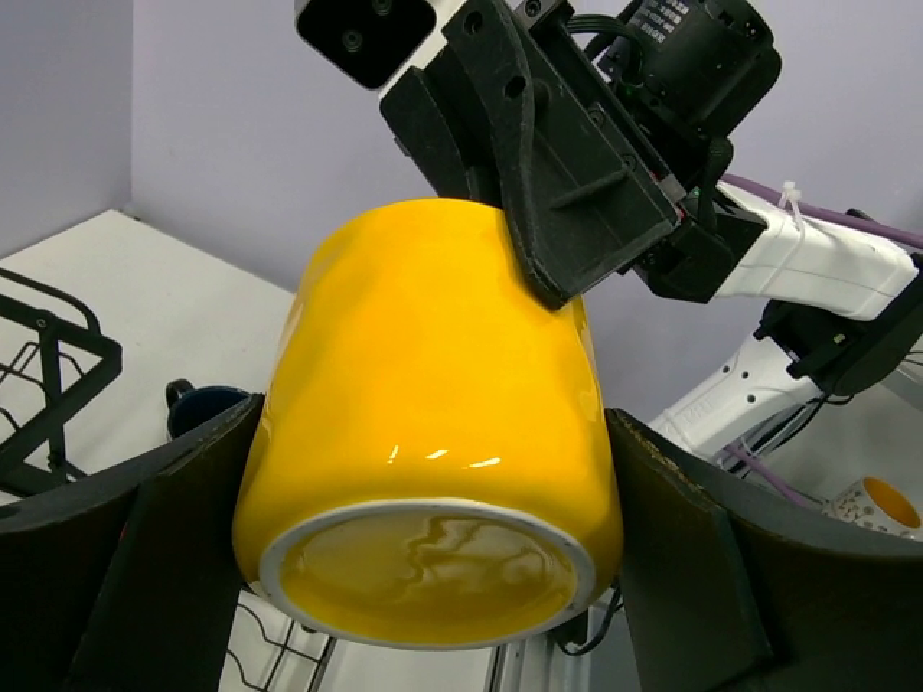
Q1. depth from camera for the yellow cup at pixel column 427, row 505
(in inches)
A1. The camera is 3.6 in from the yellow cup at pixel column 427, row 505.

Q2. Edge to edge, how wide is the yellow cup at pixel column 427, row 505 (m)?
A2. Approximately 0.071 m.

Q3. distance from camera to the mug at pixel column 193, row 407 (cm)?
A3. Looks like 53.6 cm.

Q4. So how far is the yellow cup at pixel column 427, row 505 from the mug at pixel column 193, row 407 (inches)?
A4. My estimate is 20.1 in.

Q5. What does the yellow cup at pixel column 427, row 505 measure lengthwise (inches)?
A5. That's around 4.2 in.

